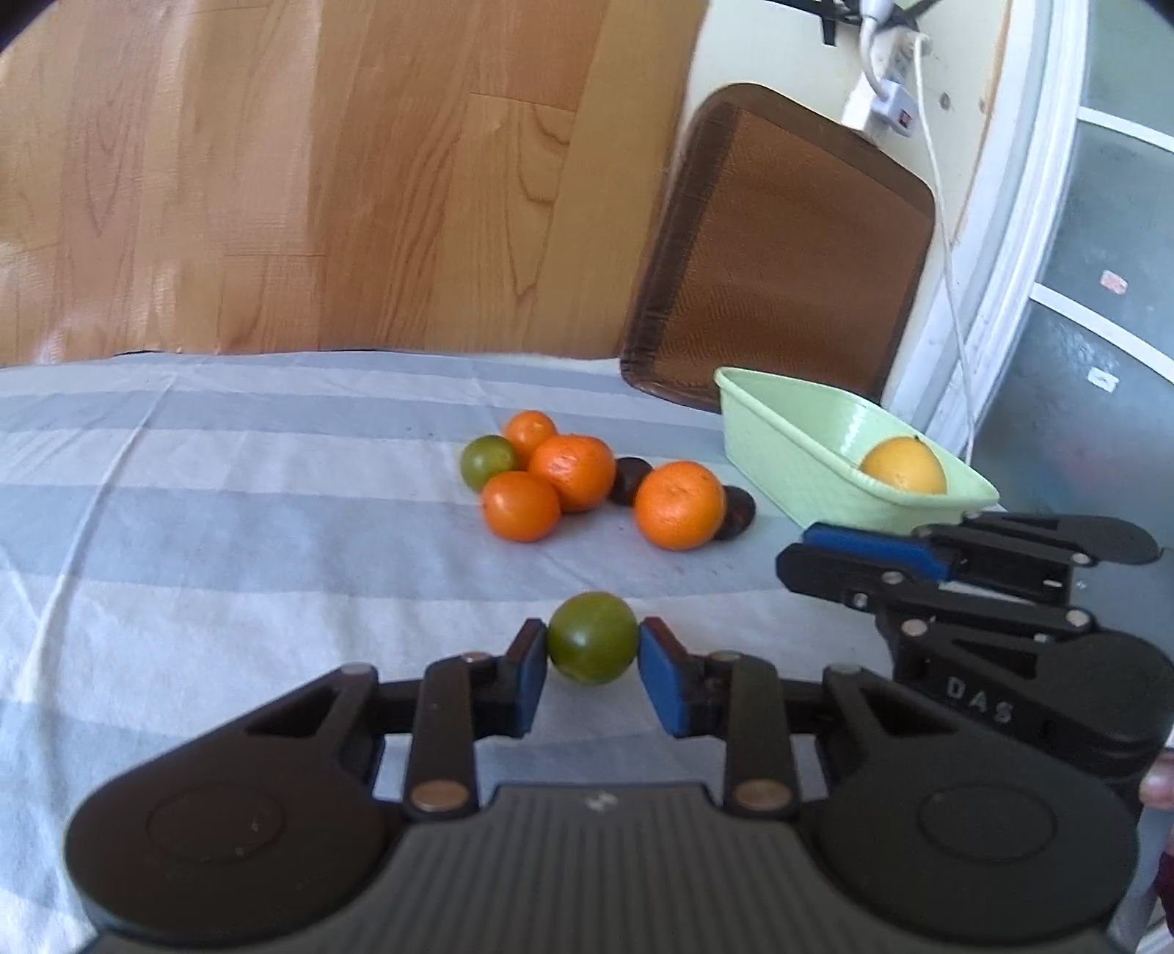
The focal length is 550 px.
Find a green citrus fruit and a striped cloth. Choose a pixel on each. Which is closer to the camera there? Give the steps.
Green citrus fruit: at (593, 638), depth ≈ 14.3 cm
Striped cloth: at (221, 513), depth ≈ 18.7 cm
Compare the depths: 14.3 < 18.7
Closer: green citrus fruit
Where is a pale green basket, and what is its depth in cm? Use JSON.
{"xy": [778, 454], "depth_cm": 30.2}
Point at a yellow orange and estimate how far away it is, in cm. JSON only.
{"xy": [903, 465], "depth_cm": 30.1}
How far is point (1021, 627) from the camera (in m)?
0.113
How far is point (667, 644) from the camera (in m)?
0.126
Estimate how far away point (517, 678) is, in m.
0.109
